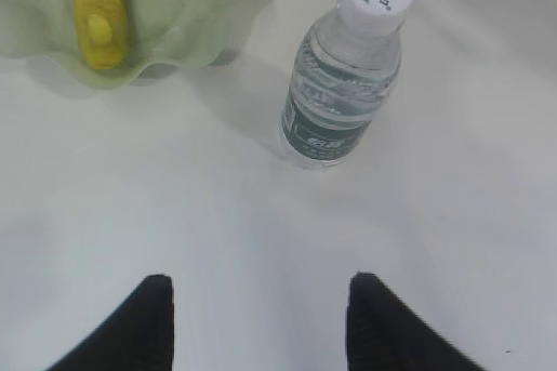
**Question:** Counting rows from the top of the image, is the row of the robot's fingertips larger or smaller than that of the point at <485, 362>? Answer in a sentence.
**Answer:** The row number is smaller for the robot's fingertips.

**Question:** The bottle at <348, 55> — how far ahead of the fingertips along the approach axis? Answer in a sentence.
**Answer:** The fingertips would come level with the bottle at <348, 55> after a forward move of 171 millimetres.

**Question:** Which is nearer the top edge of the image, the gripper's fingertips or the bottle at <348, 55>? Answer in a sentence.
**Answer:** The bottle at <348, 55> is closer to the top edge than the gripper's fingertips.

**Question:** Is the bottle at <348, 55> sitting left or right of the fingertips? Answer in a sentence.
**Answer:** For alignment with the bottle at <348, 55>, the direction of travel is right.

